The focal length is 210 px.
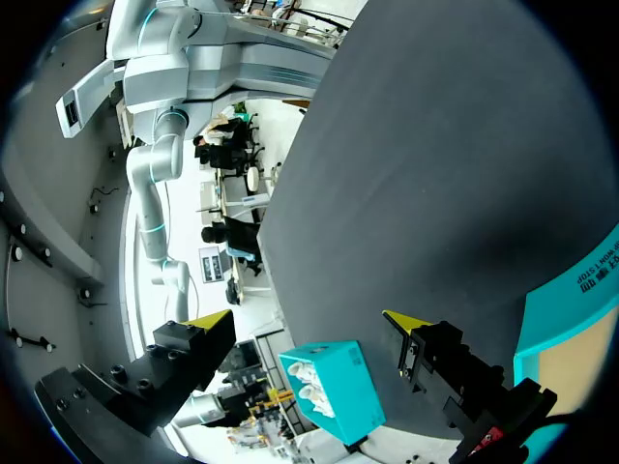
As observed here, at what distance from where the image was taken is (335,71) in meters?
0.402

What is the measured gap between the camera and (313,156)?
1.832 feet

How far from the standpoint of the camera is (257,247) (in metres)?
2.412

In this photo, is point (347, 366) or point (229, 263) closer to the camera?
point (347, 366)

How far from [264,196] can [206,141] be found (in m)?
1.663

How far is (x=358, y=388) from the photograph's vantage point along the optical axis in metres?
0.417

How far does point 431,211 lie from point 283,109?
279.2 centimetres

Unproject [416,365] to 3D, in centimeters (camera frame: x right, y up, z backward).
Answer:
(4.5, -5.4, -6.4)

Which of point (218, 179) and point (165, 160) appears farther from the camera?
point (218, 179)

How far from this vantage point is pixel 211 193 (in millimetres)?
3629

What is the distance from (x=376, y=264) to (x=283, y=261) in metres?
0.535

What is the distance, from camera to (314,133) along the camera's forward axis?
537mm

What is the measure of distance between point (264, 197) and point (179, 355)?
3.309 meters

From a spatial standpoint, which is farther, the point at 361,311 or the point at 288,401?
the point at 288,401

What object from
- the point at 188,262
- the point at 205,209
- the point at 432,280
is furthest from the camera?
the point at 205,209

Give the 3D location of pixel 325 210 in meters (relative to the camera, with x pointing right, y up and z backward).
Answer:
(0.048, 0.073, -0.548)

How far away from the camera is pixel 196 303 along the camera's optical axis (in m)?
2.686

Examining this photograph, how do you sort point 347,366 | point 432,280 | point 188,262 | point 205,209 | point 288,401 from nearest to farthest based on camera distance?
point 432,280 → point 347,366 → point 288,401 → point 188,262 → point 205,209

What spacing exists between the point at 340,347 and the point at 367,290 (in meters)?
0.180

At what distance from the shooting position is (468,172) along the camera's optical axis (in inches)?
8.35

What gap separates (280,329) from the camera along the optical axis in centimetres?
300.7

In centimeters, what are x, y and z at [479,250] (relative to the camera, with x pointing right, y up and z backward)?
(24.3, -1.9, -21.4)

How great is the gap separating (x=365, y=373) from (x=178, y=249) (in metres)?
3.451
